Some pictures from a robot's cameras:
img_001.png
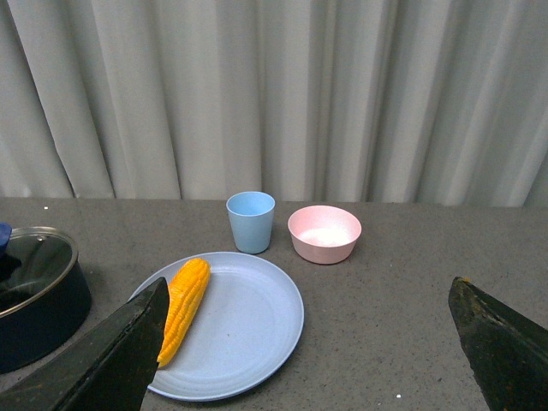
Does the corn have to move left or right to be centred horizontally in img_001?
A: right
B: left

A

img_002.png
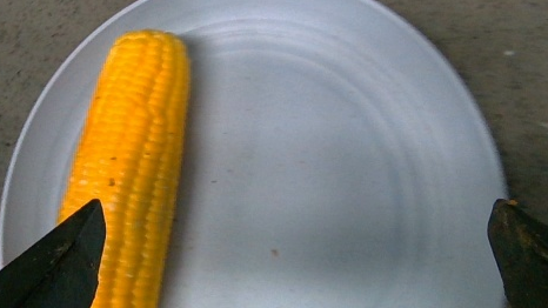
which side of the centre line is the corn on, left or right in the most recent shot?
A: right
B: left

B

